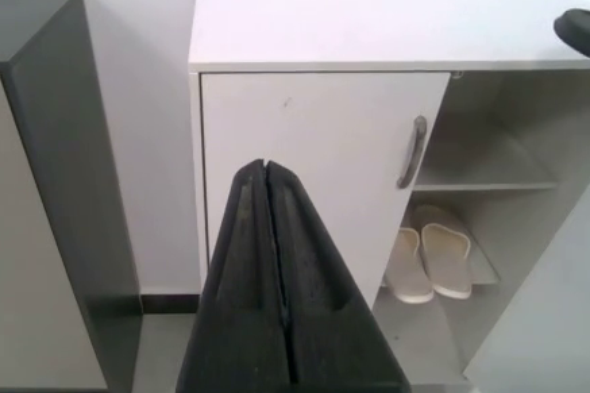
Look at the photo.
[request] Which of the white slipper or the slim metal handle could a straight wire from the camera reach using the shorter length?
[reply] the slim metal handle
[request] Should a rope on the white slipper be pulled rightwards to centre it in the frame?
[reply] no
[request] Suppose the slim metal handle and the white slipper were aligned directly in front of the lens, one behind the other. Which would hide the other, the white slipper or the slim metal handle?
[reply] the slim metal handle
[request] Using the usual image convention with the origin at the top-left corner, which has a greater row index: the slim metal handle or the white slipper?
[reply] the white slipper
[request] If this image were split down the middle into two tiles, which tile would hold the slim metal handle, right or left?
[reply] right
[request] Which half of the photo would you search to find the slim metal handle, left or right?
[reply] right
